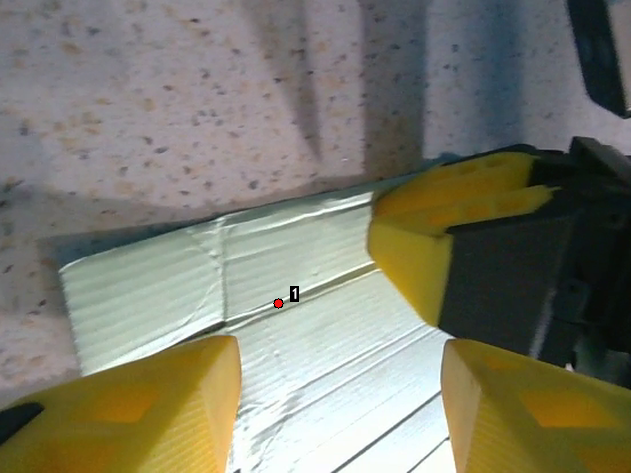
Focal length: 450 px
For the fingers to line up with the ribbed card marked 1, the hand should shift 2 centimetres to the left.
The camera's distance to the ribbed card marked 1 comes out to 16 centimetres.
